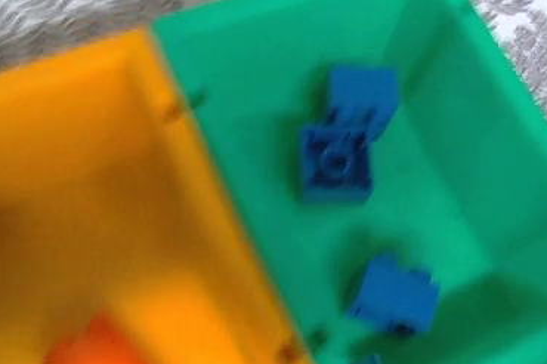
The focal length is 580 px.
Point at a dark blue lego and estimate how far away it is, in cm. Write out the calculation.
Location: (396, 299)
Opposite edges: (362, 282), (434, 313)
Size in pixels = √((434 - 362)² + (313 - 282)²) = 78 px
Physical size ≈ 3.1 cm
Distance = focal length × physical size / size in pixels = 580 × 3.1 / 78 = 23.1 cm
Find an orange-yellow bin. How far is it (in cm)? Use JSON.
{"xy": [42, 196], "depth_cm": 24.8}
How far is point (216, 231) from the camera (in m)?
0.183
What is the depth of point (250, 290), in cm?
17.8
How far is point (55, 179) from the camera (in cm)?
24.4
